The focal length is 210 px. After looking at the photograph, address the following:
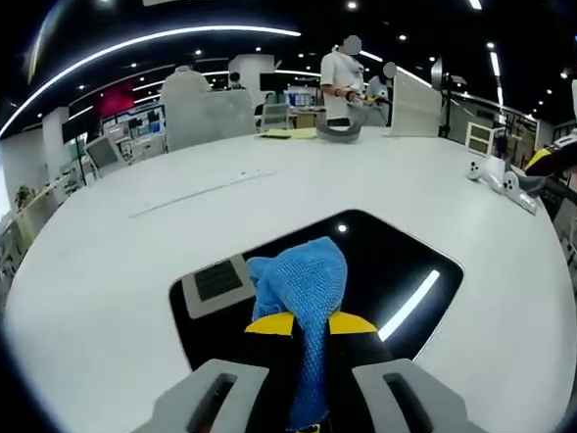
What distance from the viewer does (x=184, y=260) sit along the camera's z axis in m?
0.189

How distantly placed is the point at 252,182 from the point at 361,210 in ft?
0.649

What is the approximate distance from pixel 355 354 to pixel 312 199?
240 millimetres

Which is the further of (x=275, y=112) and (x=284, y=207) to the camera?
(x=275, y=112)

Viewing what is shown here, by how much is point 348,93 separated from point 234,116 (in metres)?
0.754

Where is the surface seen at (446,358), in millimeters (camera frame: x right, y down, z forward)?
(103, 95, 83)

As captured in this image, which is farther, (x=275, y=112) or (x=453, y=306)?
(x=275, y=112)

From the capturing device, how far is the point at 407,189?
1.033 ft

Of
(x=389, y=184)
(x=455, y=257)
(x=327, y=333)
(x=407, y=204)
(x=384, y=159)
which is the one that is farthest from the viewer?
(x=384, y=159)

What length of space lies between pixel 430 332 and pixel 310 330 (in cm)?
9.1

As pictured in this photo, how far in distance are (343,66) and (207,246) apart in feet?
5.283

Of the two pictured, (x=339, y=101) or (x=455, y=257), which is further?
(x=339, y=101)

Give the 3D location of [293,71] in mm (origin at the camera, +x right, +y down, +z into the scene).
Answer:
(62, -4364, 5127)

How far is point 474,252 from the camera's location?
16.4cm

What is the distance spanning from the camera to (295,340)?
81 millimetres

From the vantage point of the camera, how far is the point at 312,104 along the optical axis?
529.4 centimetres

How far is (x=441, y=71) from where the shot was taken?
3.605 feet

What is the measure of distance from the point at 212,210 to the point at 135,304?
169mm

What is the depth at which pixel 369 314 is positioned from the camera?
12.3 cm

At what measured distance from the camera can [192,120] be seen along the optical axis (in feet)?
2.707

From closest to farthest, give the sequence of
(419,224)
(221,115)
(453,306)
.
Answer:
(453,306) → (419,224) → (221,115)

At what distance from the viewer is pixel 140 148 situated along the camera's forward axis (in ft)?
6.033

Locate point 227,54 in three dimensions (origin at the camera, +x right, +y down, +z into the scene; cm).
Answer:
(-181.6, -457.0, 436.4)
